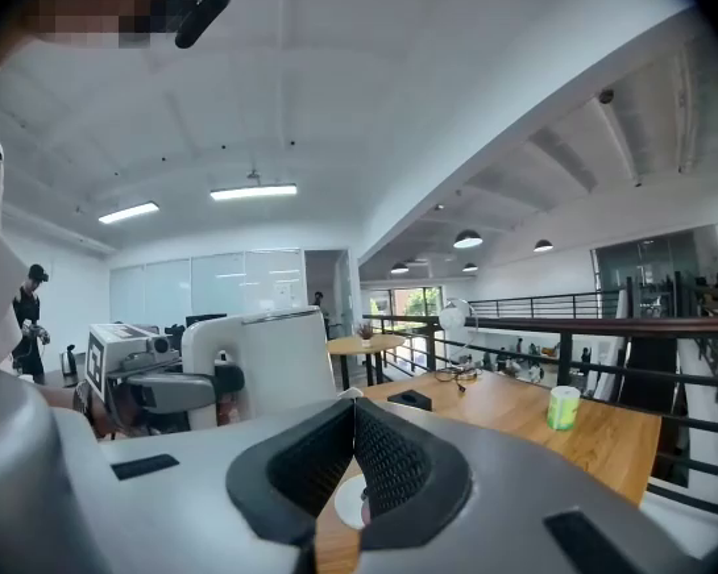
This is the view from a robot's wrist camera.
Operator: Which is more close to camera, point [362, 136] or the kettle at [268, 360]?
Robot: kettle at [268, 360]
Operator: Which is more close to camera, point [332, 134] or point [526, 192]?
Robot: point [332, 134]
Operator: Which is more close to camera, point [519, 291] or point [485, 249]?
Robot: point [519, 291]
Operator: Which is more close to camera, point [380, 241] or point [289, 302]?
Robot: point [380, 241]
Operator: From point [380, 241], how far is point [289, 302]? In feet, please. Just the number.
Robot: 6.5
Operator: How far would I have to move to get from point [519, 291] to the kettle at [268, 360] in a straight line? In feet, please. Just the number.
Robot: 25.4
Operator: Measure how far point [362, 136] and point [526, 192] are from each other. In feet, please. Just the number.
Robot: 13.9
